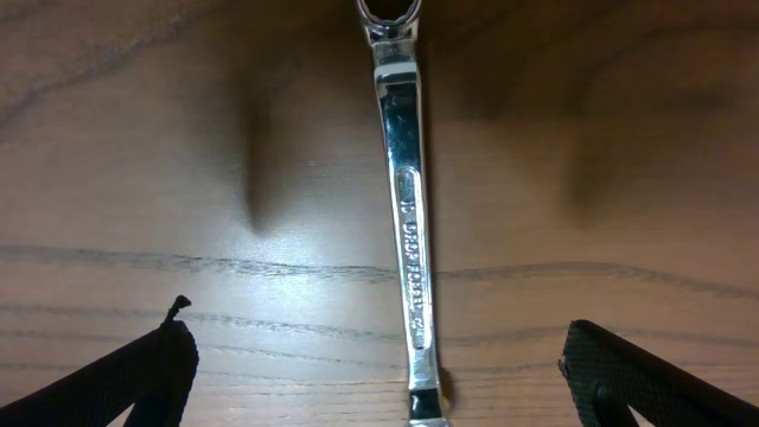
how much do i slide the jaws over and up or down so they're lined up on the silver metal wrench right 0.1 inches, up 2.8 inches
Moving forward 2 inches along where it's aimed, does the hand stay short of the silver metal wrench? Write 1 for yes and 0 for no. 0
